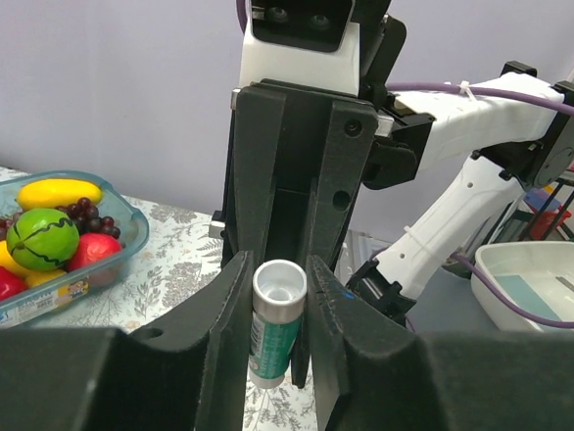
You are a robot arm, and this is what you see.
**If I'm looking through this camera, how far away is the surface at (446, 155)?
[A] 9 centimeters
[B] 71 centimeters
[C] 35 centimeters
[D] 17 centimeters**
[C]

**Give the depth of the surface at (356, 429) relative to the camera.
[A] 11 centimeters
[B] 6 centimeters
[C] 3 centimeters**
[B]

**How far does the surface at (380, 273) lie from the point of view of this shot?
[A] 24 centimeters
[B] 51 centimeters**
[B]

